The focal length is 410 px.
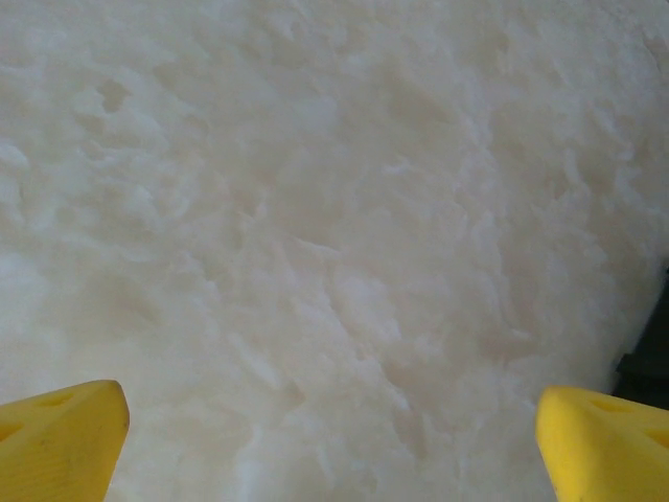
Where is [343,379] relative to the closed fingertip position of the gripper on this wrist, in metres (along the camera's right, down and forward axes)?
(0.006, 0.023, 0.096)

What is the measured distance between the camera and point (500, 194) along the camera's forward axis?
243mm

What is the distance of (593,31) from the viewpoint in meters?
0.301

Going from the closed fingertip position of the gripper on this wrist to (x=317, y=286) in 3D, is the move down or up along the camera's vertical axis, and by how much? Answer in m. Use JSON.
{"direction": "up", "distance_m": 0.020}

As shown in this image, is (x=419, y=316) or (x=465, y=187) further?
(x=465, y=187)

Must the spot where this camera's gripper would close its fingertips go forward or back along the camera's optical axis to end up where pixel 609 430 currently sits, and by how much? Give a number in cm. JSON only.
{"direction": "back", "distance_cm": 2.3}

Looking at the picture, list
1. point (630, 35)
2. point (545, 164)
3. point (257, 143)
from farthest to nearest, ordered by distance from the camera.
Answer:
1. point (630, 35)
2. point (545, 164)
3. point (257, 143)

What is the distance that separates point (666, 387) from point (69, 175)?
317 millimetres

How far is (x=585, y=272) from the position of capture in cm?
26.1

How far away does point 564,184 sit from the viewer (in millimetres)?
266

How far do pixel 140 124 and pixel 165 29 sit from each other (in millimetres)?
47

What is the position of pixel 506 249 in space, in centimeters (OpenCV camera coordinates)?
(10.4, -0.3, 23.9)

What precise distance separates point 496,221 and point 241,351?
161 mm

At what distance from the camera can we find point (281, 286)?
18.5 centimetres

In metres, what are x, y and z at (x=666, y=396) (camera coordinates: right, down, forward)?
(0.190, 0.080, 0.228)

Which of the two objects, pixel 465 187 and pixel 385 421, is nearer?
pixel 385 421

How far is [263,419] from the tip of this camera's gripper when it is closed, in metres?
0.092

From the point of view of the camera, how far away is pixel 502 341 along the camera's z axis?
0.228 m

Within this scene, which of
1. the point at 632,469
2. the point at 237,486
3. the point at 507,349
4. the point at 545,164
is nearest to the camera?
the point at 632,469

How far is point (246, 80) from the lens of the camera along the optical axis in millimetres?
193

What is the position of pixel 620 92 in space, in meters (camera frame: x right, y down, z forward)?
(0.218, -0.121, 0.303)

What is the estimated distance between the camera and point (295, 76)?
0.203m

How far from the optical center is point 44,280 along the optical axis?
5.96 inches

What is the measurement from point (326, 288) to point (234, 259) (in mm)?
44

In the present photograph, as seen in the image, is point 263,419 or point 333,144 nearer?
point 263,419

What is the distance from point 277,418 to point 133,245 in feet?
0.308

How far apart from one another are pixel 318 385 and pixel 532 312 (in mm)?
138
